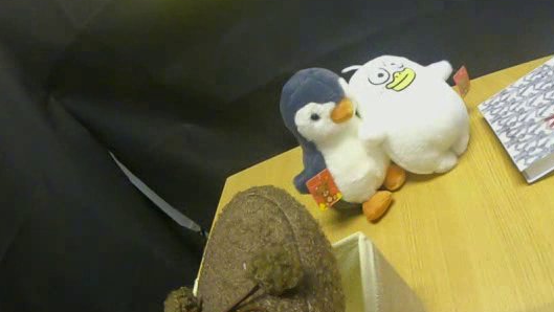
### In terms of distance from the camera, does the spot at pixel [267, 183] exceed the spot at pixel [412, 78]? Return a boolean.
True

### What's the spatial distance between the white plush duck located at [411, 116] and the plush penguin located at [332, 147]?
4.4 inches.

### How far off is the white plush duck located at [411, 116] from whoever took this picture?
16.2 inches.

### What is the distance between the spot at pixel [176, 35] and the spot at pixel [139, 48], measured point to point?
3.8 inches.

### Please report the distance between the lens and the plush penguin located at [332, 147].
17.3 inches.

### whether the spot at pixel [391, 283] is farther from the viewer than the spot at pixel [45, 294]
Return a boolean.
False

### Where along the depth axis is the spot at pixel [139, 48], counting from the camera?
26.3 inches.

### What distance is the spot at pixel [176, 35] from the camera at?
25.2 inches.

